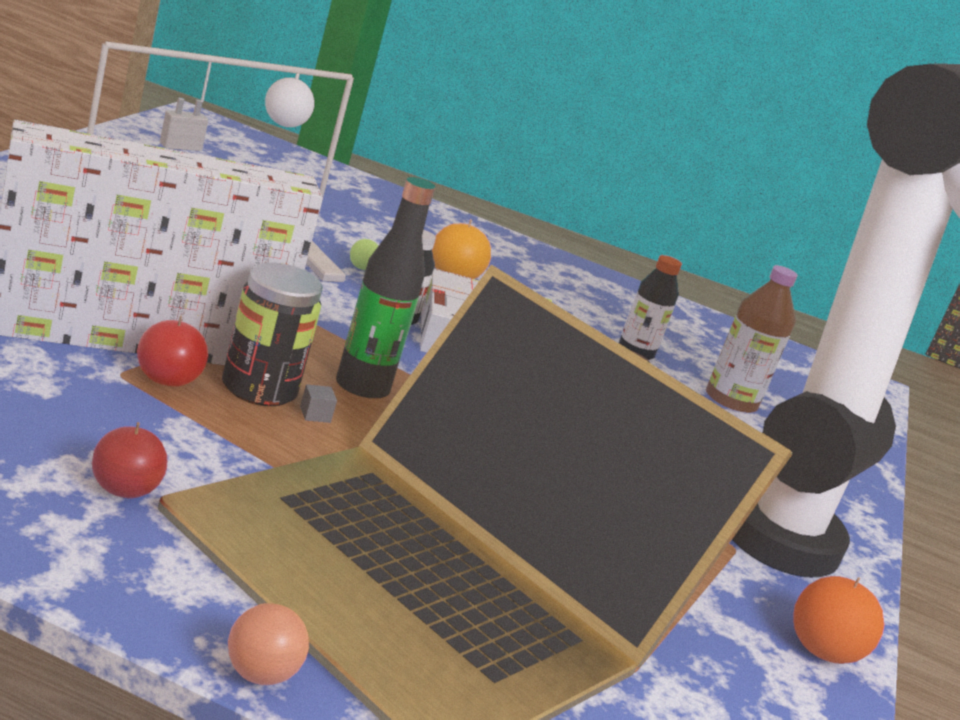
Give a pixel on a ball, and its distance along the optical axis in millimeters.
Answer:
(289, 102), 1537 millimeters

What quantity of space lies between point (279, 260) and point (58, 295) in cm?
21.3

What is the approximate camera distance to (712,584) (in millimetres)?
1249

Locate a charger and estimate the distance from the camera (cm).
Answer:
(184, 128), 150.0 cm

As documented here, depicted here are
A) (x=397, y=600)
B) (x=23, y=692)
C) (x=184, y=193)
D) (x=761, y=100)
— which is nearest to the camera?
(x=397, y=600)

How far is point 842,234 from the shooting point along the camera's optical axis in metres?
4.102

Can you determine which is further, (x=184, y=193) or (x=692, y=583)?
(x=184, y=193)

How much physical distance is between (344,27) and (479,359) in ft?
5.687

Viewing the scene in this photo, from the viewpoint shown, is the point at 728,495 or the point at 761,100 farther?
the point at 761,100

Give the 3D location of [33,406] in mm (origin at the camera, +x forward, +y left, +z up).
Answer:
(1183, 398, -41)

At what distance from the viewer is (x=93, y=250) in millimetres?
1260

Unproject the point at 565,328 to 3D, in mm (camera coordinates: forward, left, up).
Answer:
(1216, -78, 29)

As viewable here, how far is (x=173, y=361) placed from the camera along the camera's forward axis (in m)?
1.250

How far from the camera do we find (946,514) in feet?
10.377

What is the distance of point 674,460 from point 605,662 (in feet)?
0.592

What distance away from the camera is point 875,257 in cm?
121.4

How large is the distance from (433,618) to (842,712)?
0.364 m

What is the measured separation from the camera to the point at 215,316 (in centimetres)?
132.6

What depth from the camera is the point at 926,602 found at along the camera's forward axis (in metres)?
2.745
